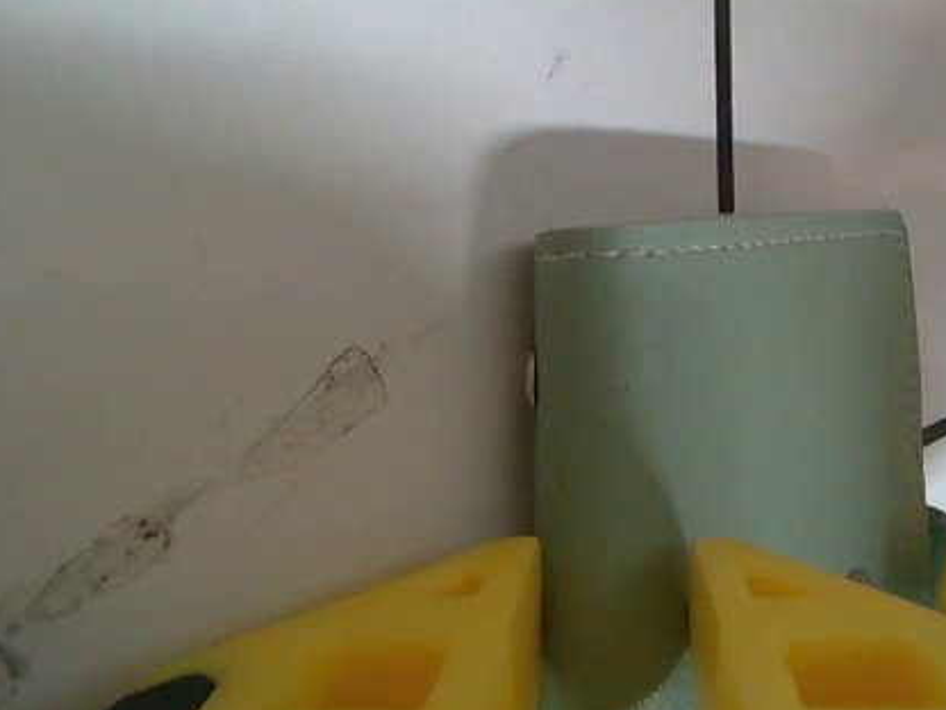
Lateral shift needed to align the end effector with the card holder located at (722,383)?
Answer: right 1.2 cm
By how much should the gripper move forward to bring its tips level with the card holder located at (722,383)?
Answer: 1.7 cm
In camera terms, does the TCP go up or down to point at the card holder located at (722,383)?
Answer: up
